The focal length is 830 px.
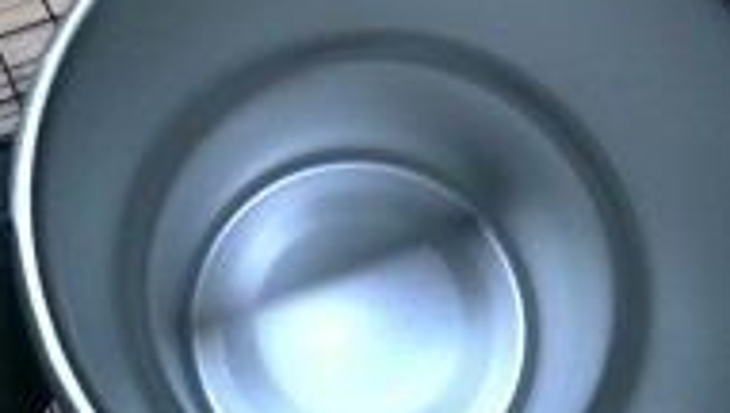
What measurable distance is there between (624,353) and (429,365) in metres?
0.030

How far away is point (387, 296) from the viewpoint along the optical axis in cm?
12.0

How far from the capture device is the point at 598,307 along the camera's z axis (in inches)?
4.00

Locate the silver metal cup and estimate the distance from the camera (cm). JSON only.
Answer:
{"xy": [426, 212], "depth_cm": 11.8}

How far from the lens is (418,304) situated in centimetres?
12.0

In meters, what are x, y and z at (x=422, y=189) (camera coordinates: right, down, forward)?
(0.008, -0.003, 0.117)

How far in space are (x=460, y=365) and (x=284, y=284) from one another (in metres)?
0.027

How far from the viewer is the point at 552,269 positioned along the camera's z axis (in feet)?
0.355

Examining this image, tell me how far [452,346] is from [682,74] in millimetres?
52

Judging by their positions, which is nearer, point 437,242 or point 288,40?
point 288,40

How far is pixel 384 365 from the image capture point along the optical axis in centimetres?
11.8

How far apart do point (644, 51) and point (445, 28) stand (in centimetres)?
2.3

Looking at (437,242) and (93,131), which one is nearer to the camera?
(93,131)

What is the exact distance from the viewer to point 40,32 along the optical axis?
0.170 meters

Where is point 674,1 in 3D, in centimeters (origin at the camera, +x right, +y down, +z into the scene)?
(3.0, -2.0, 7.9)

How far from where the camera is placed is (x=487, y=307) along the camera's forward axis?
118 mm

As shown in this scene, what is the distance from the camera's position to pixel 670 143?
0.287 ft

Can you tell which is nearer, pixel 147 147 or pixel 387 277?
pixel 147 147
